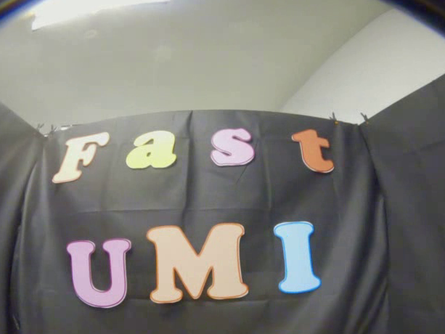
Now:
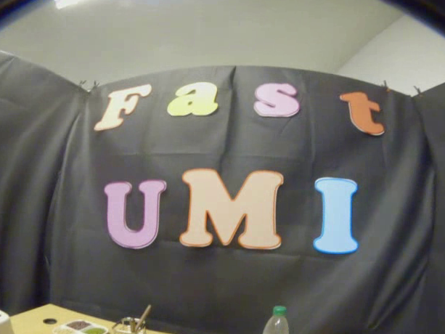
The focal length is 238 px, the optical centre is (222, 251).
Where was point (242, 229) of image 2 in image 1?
[209, 282]
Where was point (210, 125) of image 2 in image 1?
[170, 178]
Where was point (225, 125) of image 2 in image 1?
[184, 177]
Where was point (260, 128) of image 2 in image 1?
[218, 178]
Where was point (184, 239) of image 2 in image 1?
[154, 297]
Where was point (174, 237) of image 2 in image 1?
[144, 295]
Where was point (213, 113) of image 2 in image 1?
[171, 165]
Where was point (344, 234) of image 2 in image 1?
[306, 273]
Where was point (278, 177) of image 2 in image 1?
[239, 228]
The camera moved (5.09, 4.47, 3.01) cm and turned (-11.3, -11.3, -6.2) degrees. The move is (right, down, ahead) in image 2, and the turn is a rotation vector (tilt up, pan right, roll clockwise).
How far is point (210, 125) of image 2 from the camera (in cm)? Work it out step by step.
In image 1: (170, 178)
Lens distortion: too large to triangulate
Estimated depth ≈ 83.6 cm
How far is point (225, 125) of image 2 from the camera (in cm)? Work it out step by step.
In image 1: (184, 177)
Lens distortion: too large to triangulate
Estimated depth ≈ 82.3 cm
